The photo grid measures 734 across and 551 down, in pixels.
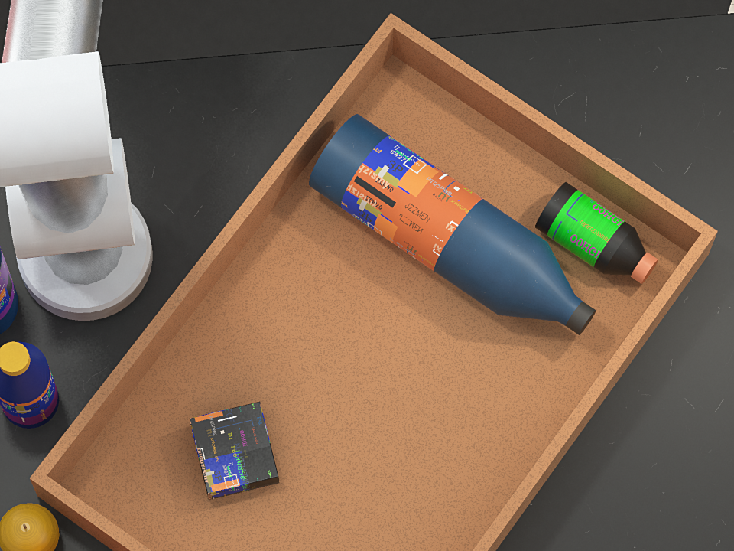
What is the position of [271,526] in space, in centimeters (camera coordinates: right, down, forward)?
(-9.5, 24.8, 283.6)

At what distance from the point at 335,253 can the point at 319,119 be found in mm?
140

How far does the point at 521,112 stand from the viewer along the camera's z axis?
289.4 centimetres

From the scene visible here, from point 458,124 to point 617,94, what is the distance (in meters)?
0.169

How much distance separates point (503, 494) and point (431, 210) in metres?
0.291

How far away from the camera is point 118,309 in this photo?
2.897 meters

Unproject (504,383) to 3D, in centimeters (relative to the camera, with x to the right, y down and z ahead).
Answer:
(13.8, 10.9, 288.3)

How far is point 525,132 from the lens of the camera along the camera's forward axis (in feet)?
9.624

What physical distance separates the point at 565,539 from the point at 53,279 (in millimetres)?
573

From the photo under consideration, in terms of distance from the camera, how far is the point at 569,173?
2.950 metres

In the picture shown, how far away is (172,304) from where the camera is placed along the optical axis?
9.285ft

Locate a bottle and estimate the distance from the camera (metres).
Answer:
(595, 234), 2.874 metres

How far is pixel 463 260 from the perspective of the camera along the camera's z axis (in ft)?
9.321

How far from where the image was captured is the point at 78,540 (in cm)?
283.4

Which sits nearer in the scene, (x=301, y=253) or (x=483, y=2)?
(x=301, y=253)

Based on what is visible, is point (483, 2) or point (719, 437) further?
point (483, 2)

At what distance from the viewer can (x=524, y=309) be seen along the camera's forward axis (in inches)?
112.06
